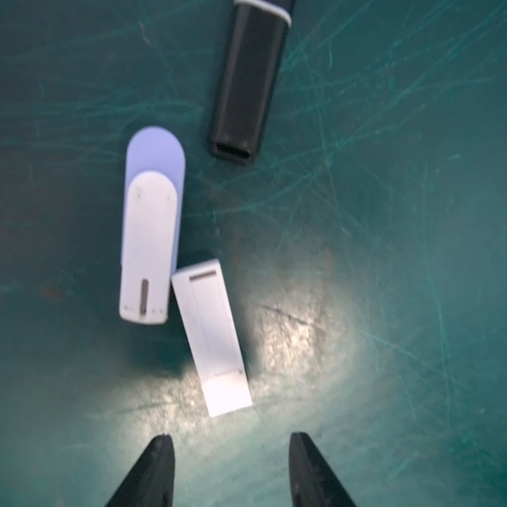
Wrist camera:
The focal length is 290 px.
What distance is the dark flash drive seen at (262,19) from the camera at? (in cm) Answer: I'd estimate 8.8 cm.
Could you tell me the width of the white usb flash drive seen at (153,186)? (in cm) Answer: Close to 1.8 cm.
distance camera the white usb flash drive seen at (153,186)
(in cm) Answer: That's 9.2 cm.
